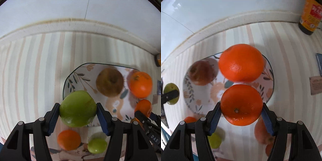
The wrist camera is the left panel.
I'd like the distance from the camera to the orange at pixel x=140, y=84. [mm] 142 mm.
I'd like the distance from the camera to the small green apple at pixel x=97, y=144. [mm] 149 mm.
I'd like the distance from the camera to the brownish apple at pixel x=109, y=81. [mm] 137 mm.
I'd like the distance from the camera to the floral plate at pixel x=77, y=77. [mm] 176 mm.
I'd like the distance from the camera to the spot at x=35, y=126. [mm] 52 mm.
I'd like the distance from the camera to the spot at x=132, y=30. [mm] 164 mm.
